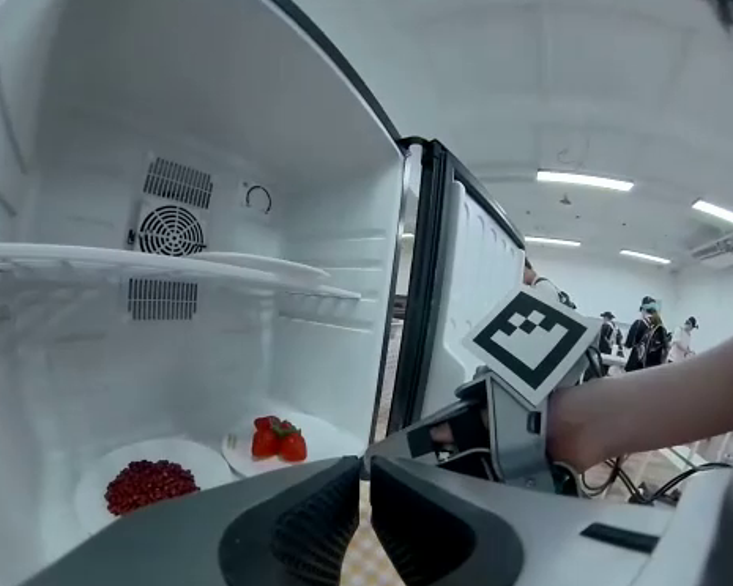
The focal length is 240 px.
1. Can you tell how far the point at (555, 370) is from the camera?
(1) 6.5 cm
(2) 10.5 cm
2
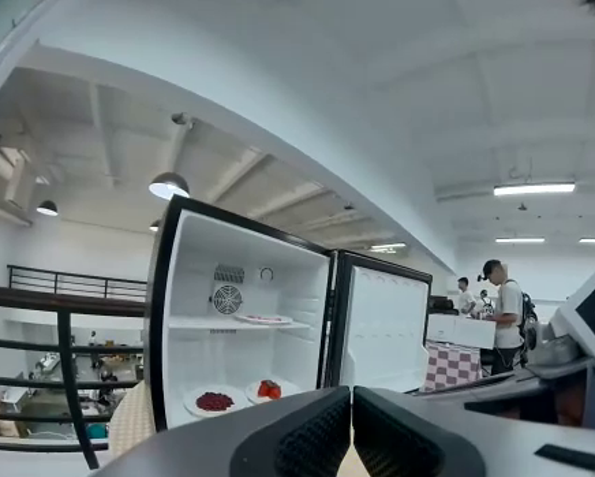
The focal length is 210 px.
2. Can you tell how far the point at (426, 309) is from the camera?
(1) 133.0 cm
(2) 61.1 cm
2
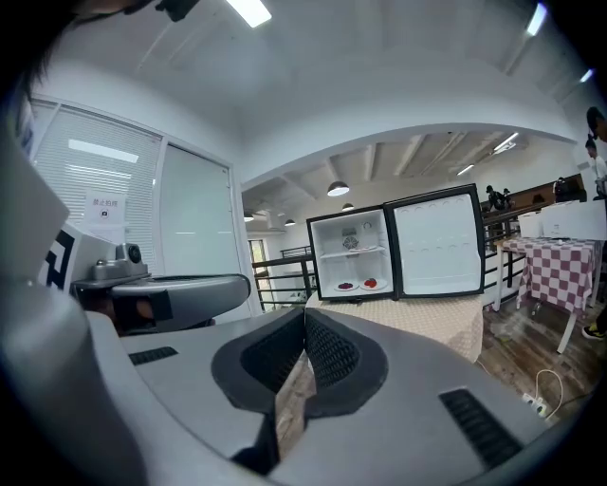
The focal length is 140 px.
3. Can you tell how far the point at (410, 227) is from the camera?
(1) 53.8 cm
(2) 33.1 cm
1
